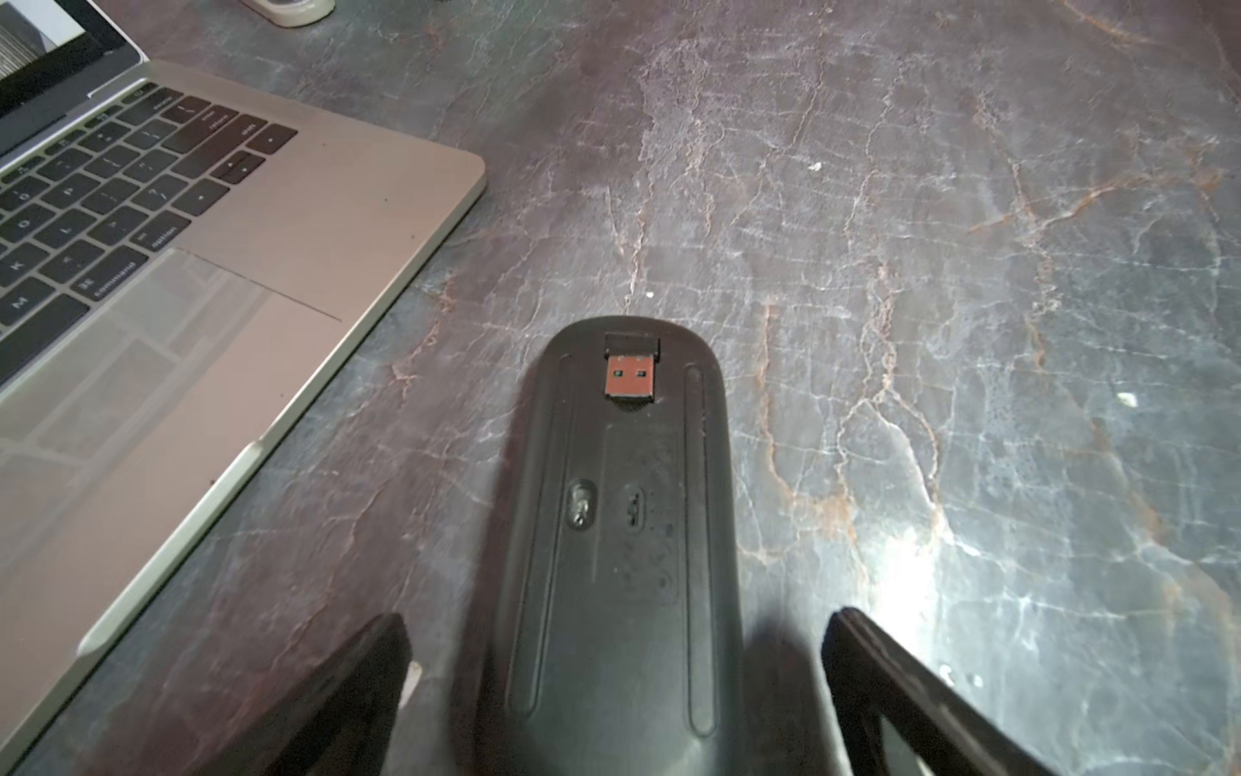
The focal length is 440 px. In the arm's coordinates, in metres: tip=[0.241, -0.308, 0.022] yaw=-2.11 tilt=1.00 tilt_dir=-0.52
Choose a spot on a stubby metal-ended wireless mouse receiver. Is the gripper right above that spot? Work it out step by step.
Stubby metal-ended wireless mouse receiver: at (631, 376)
Spot straight below the gripper: (617, 630)
Offset right in the picture ≈ 0.005 m
Offset up in the picture ≈ 0.053 m
Picture right, in the arm's axes = (cos(yaw), sin(yaw)) = (cos(-2.11), sin(-2.11)) = (-0.513, -0.858)
Picture up, in the arm's axes = (-sin(yaw), cos(yaw)) = (0.858, -0.513)
Move = offset right · picture right + offset up · picture up = 0.005 · (-0.513, -0.858) + 0.053 · (0.858, -0.513) = (0.043, -0.031) m
Goal = tip + move = (0.241, -0.308) + (0.043, -0.031) = (0.284, -0.339) m
Distance to move = √(0.043² + (-0.031)²) = 0.053 m
Lined up (within 0.02 m)? 0.053 ≥ 0.02, so no
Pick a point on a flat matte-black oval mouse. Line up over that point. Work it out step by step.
Flat matte-black oval mouse: at (618, 537)
Spot straight below the gripper: (617, 630)
Offset right in the picture ≈ 0.001 m
Offset up in the picture ≈ 0.016 m
Picture right, in the arm's axes = (cos(yaw), sin(yaw)) = (cos(-2.11), sin(-2.11)) = (-0.513, -0.858)
Picture up, in the arm's axes = (-sin(yaw), cos(yaw)) = (0.858, -0.513)
Move = offset right · picture right + offset up · picture up = 0.001 · (-0.513, -0.858) + 0.016 · (0.858, -0.513) = (0.013, -0.009) m
Goal = tip + move = (0.241, -0.308) + (0.013, -0.009) = (0.254, -0.317) m
Distance to move = √(0.013² + (-0.009)²) = 0.016 m
Lined up to begin with (within 0.02 m)? 0.016 < 0.02, so yes
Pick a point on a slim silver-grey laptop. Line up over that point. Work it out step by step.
Slim silver-grey laptop: at (201, 322)
Spot straight below the gripper: (617, 630)
Offset right in the picture ≈ -0.141 m
Offset up in the picture ≈ 0.087 m
Picture right, in the arm's axes = (cos(yaw), sin(yaw)) = (cos(-2.11), sin(-2.11)) = (-0.513, -0.858)
Picture up, in the arm's axes = (-sin(yaw), cos(yaw)) = (0.858, -0.513)
Move = offset right · picture right + offset up · picture up = -0.141 · (-0.513, -0.858) + 0.087 · (0.858, -0.513) = (0.147, 0.076) m
Goal = tip + move = (0.241, -0.308) + (0.147, 0.076) = (0.388, -0.232) m
Distance to move = √(0.147² + 0.076²) = 0.165 m
Lined up to begin with (within 0.02 m)? 0.165 ≥ 0.02, so no
